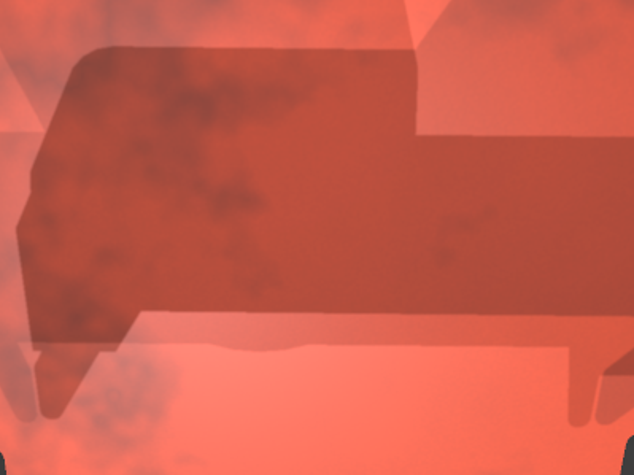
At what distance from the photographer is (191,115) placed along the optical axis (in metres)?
0.090

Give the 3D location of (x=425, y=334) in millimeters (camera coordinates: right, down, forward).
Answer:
(20, 18, 108)

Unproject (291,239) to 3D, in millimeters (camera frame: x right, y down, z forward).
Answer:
(-5, 0, 99)

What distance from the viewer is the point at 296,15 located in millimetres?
87

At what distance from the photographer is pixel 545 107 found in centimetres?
9.6

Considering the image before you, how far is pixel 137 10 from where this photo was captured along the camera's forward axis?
84 millimetres

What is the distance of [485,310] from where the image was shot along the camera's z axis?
0.107 meters

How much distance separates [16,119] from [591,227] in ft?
0.330

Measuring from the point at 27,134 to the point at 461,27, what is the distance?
7.3 cm

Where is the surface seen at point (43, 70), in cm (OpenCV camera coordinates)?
(-4.4, -2.7, 8.6)

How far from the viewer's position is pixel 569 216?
10.3 centimetres

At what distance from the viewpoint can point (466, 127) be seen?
96 millimetres

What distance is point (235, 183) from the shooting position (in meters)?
0.095

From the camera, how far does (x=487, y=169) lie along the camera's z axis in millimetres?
98
